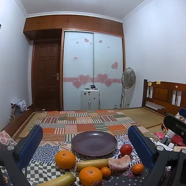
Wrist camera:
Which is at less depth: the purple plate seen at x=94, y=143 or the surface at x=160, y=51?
Out of the purple plate seen at x=94, y=143 and the surface at x=160, y=51, closest to the camera is the purple plate seen at x=94, y=143.

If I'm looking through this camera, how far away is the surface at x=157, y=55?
The surface at x=157, y=55 appears at a camera distance of 1.39 m.

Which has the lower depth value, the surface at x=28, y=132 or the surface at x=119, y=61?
Of the surface at x=28, y=132 and the surface at x=119, y=61, the lower depth value goes to the surface at x=28, y=132.

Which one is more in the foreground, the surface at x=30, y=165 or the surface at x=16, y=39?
Of the surface at x=30, y=165 and the surface at x=16, y=39, the shallower in depth is the surface at x=30, y=165.

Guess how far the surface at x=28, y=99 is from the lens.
The image puts the surface at x=28, y=99 at a depth of 2.51 m.

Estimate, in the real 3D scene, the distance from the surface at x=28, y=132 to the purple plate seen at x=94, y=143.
In the real scene, the surface at x=28, y=132 and the purple plate seen at x=94, y=143 are separated by 0.71 m, point to point.

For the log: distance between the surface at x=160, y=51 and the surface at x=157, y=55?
As the crow flies, the surface at x=160, y=51 to the surface at x=157, y=55 is 0.09 m.

